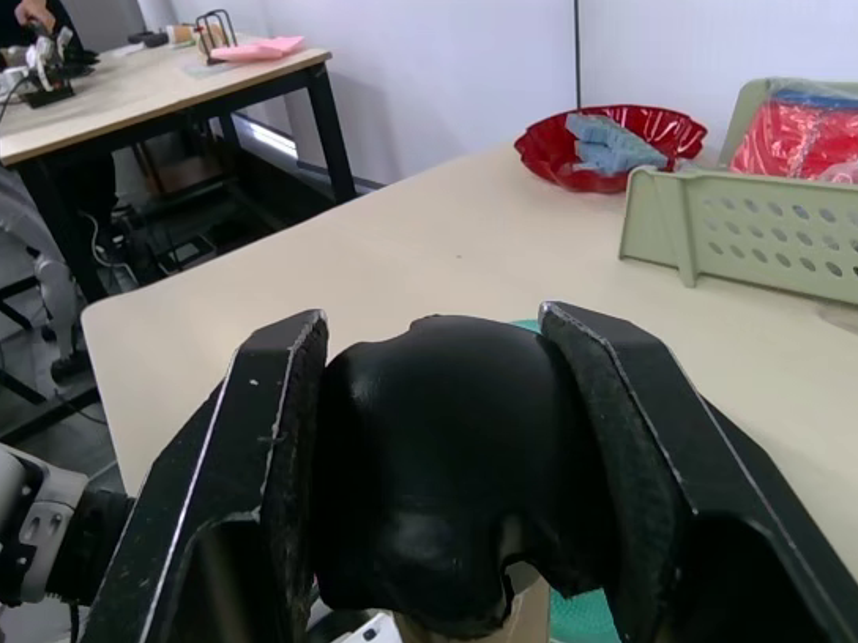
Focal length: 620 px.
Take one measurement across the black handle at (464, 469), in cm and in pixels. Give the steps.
Actual size ~ 4.1 cm
Edge pixels: (464, 317), (464, 639)
Size in the image = 639 - 317 = 322 px
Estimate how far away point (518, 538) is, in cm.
6.7
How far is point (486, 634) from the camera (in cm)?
6.7
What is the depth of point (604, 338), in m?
0.077
